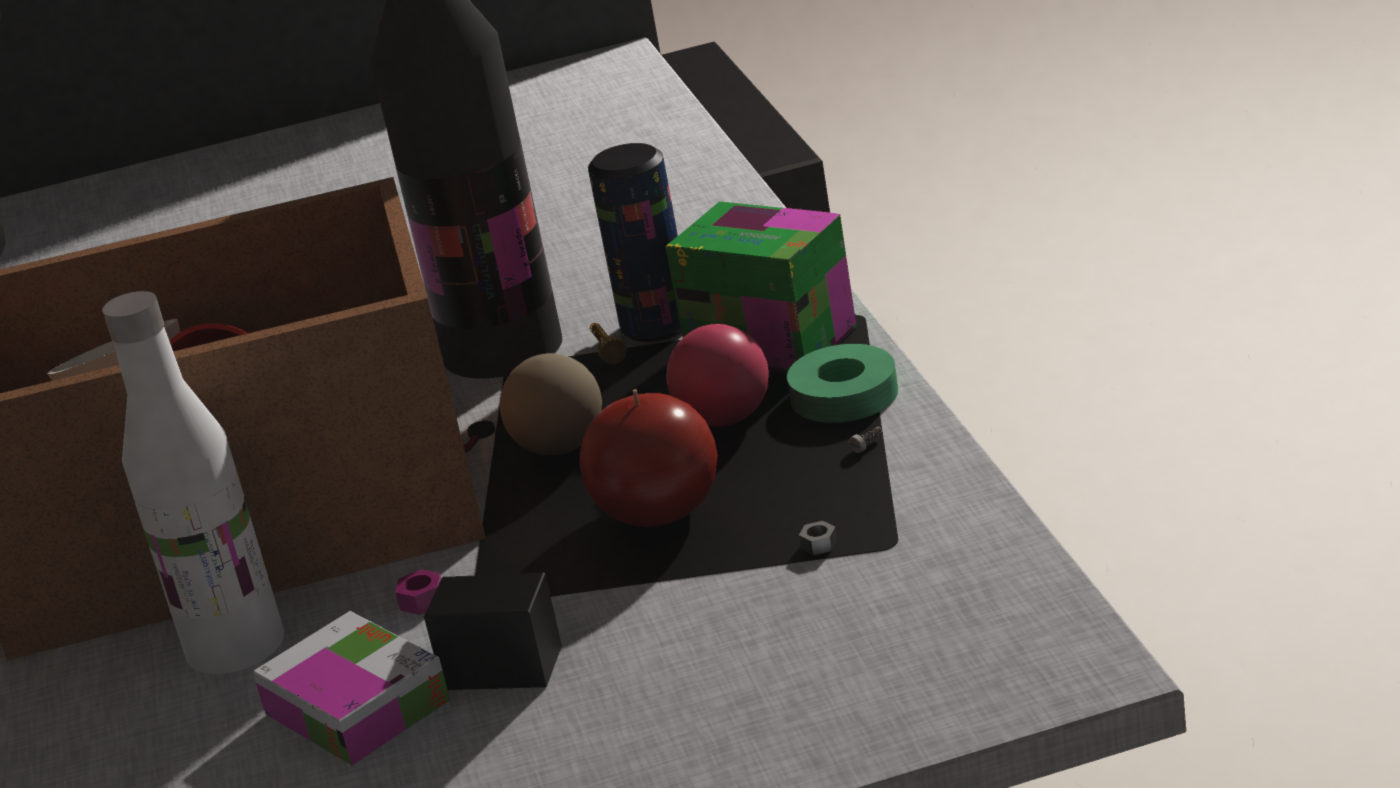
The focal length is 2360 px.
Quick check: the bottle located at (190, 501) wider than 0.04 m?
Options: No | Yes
Yes
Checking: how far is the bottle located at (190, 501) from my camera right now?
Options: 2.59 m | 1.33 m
1.33 m
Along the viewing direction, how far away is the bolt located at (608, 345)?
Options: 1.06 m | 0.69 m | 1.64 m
1.64 m
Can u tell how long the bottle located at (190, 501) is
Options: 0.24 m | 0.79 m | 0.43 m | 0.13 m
0.24 m
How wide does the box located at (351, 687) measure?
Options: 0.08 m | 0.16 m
0.08 m
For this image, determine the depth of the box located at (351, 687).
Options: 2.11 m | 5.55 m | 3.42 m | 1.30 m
1.30 m
